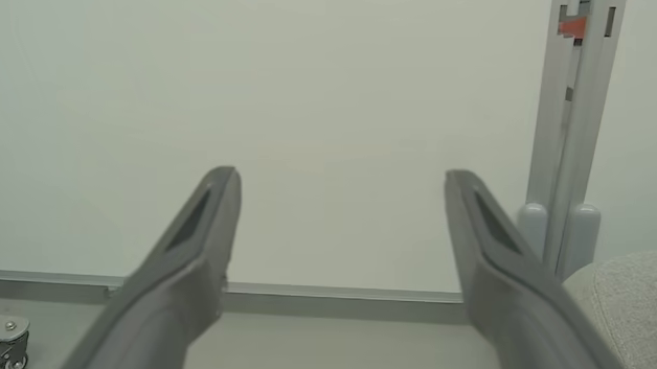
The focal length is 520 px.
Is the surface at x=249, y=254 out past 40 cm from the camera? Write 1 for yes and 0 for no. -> 1
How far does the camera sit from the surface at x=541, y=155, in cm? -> 64.2 cm
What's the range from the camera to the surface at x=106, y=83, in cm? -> 65.8 cm
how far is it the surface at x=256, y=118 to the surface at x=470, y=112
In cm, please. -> 26.9 cm
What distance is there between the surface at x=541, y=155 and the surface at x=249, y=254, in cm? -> 42.4 cm
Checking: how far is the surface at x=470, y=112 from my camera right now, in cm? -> 62.4 cm
